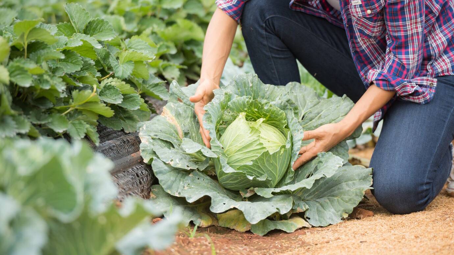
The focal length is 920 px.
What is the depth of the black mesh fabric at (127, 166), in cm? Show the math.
Edge pixels: (101, 125), (129, 196)
Physical size ≈ 19.0 cm
Size in the image = √((129 − 101)² + (196 − 125)²) = 76 px
Depth = focal length × physical size / size in the image = 920 × 19.0 / 76 = 230.0 cm
